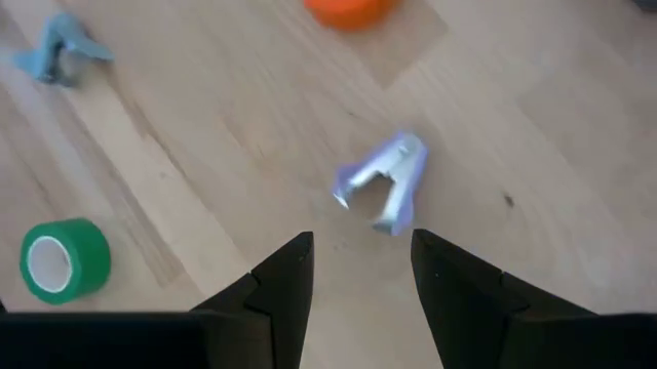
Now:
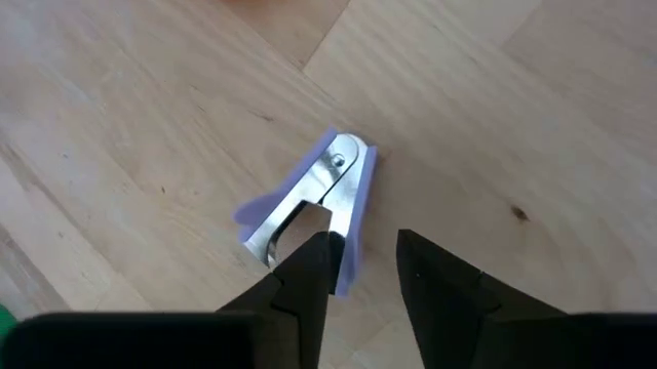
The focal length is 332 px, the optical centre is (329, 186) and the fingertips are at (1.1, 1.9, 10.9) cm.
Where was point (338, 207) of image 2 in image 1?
[397, 179]
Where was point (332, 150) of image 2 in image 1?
[400, 144]
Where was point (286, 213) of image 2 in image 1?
[363, 178]
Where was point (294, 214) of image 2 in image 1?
[368, 179]
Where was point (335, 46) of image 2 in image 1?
[410, 80]
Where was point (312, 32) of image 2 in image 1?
[396, 67]
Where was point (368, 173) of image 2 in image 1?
[422, 161]
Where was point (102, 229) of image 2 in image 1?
[201, 176]
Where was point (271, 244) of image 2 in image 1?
[352, 195]
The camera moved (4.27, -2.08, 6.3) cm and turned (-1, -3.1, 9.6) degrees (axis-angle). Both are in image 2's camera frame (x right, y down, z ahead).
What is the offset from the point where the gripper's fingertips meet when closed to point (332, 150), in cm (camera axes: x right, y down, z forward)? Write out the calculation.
Same point in image 1: (400, 144)
Lens distortion: small
Corrected for the turn = (400, 144) rotated by (1, 3.1, -9.6) degrees = (410, 125)
Parallax in x = 410 - 332 = 78 px
Pixels from centre = 410 - 329 = 81 px
Depth = (focal length · move right - pixels from centre · move ahead) / parallax = (332 · 4.27 - 81 · 6.3) / 78 = (1417.64 - 510.3) / 78 = 907.34 / 78 = 11.6 cm
Right of the camera = (x - centre x) · depth / focal length = (332 - 329) · 11.6 / 332 = 0.1 cm
Down from the camera = (y - centre y) · depth / focal length = (150 - 186) · 11.6 / 332 = -1.3 cm
Offset = (right, down, depth) - fingertips = (0.1, -1.3, 11.6) - (1.1, 1.9, 10.9) = (-1.0, -3.2, 0.7) cm
Would the fingertips close on that exact spot? no
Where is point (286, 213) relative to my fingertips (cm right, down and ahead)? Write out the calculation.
Same point in image 1: (363, 178)
Lens distortion: small
Corrected for the turn = (363, 178) rotated by (1, 3.1, -9.6) degrees = (379, 165)
Parallax in x = 379 - 286 = 93 px
Pixels from centre = 379 - 329 = 50 px
Depth = (focal length · move right - pixels from centre · move ahead) / parallax = (332 · 4.27 - 50 · 6.3) / 93 = (1417.64 - 315) / 93 = 1102.64 / 93 = 11.9 cm
Right of the camera = (x - centre x) · depth / focal length = (286 - 329) · 11.9 / 332 = -1.5 cm
Down from the camera = (y - centre y) · depth / focal length = (213 - 186) · 11.9 / 332 = 1.0 cm
Offset = (right, down, depth) - fingertips = (-1.5, 1.0, 11.9) - (1.1, 1.9, 10.9) = (-2.6, -0.9, 1.0) cm
Would the fingertips close on that exact spot? maybe
